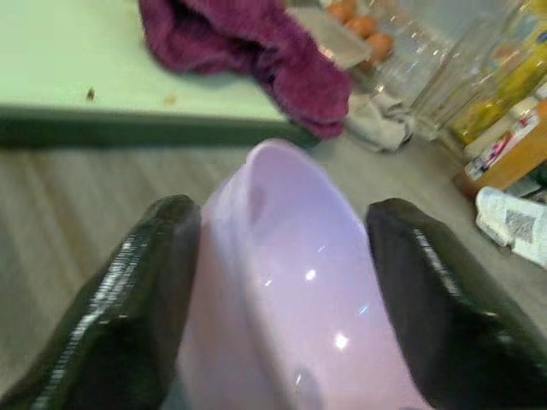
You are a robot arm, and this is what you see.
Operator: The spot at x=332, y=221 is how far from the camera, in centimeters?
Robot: Roughly 18.0 centimeters.
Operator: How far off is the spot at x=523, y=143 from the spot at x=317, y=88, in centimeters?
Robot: About 22.5 centimeters apart.
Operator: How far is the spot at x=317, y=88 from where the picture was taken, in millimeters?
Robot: I'd estimate 329 millimeters.
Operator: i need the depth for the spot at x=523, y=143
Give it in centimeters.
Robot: Roughly 36.1 centimeters from the viewpoint.
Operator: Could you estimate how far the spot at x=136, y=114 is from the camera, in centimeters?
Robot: Maybe 22.8 centimeters.
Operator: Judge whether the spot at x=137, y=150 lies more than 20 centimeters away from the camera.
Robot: yes
